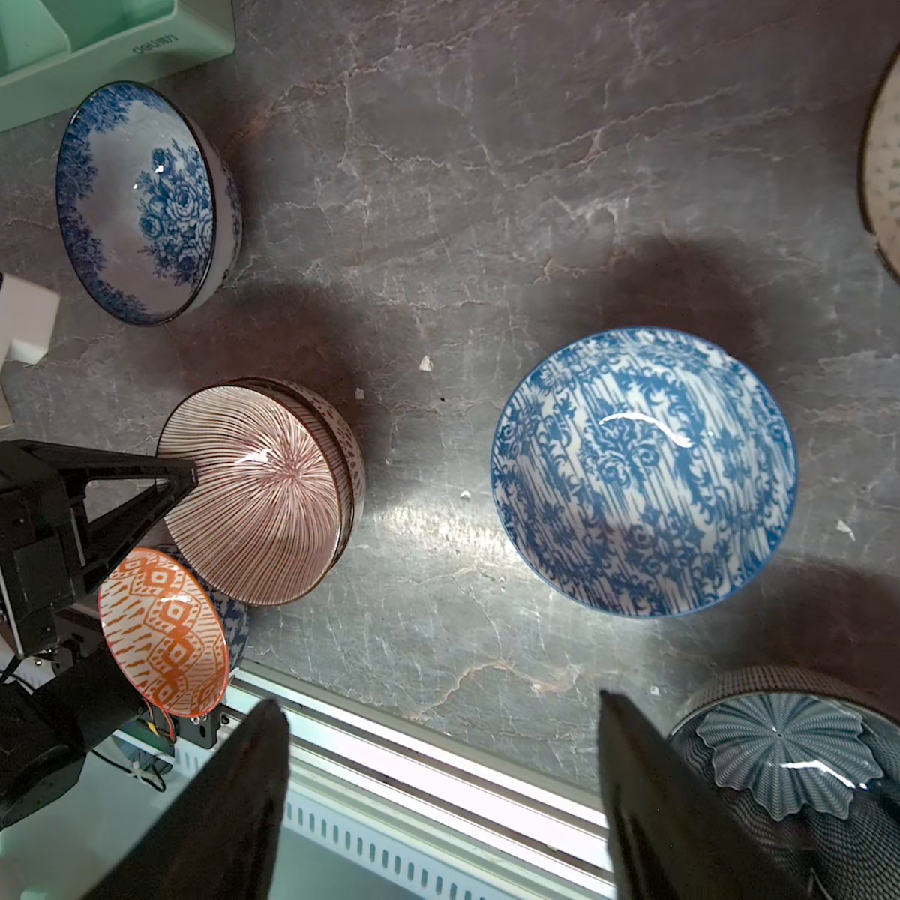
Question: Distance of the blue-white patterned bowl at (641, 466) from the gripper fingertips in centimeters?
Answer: 19.3

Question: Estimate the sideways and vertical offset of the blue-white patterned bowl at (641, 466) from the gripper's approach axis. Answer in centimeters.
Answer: right by 10.2 and down by 3.6

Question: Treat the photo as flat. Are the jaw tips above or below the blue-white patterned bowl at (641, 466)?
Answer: below

